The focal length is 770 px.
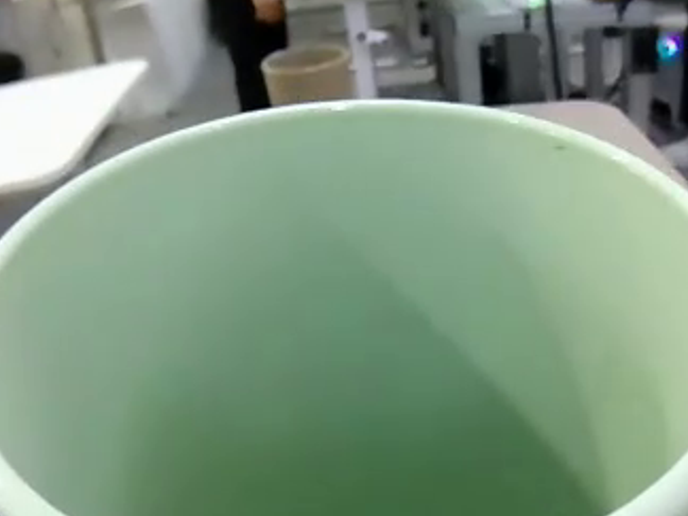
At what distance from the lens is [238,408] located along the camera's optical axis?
0.13 meters

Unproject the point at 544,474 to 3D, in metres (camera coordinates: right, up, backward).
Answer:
(0.035, -0.037, -0.127)

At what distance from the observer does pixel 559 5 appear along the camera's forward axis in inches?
79.88

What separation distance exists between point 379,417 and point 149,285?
5.0cm

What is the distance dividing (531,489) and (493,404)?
0.70 inches

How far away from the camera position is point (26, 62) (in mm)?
3738

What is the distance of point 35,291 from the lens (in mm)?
93

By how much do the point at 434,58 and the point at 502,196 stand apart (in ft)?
10.02

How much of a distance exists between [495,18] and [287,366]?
6.841 feet

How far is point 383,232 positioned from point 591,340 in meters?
0.04

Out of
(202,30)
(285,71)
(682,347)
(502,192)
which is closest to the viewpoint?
(682,347)

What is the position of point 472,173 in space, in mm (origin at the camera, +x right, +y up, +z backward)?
(19, 13, -115)

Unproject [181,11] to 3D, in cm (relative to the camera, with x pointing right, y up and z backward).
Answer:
(-80.4, 124.0, -369.4)

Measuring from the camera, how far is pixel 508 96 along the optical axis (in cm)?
256.8

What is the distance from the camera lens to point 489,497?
0.453 feet

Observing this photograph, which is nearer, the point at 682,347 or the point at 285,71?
the point at 682,347

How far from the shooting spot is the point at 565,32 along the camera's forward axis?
2082 millimetres

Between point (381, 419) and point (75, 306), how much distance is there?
6.1 centimetres

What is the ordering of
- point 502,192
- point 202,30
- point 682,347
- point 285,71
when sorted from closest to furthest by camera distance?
1. point 682,347
2. point 502,192
3. point 285,71
4. point 202,30

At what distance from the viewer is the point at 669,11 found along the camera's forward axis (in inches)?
101.49

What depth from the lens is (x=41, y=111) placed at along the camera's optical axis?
4.323 feet

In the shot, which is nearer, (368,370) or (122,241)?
(122,241)

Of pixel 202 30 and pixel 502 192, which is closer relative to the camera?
pixel 502 192
